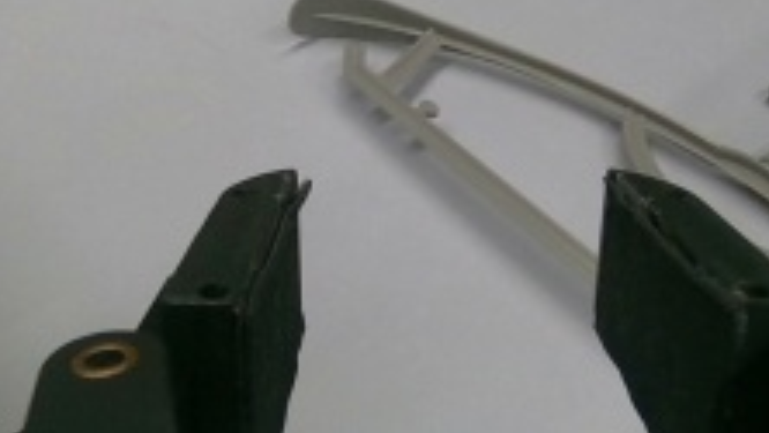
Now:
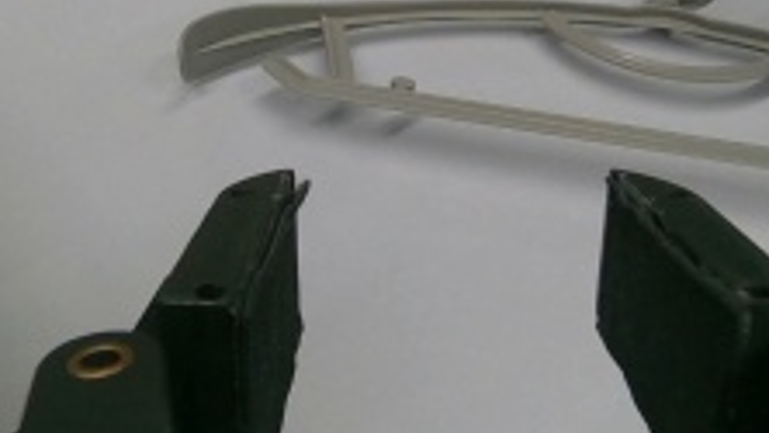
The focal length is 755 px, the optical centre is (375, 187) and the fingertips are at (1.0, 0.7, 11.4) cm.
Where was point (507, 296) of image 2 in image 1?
[511, 314]
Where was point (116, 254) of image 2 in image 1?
[110, 299]
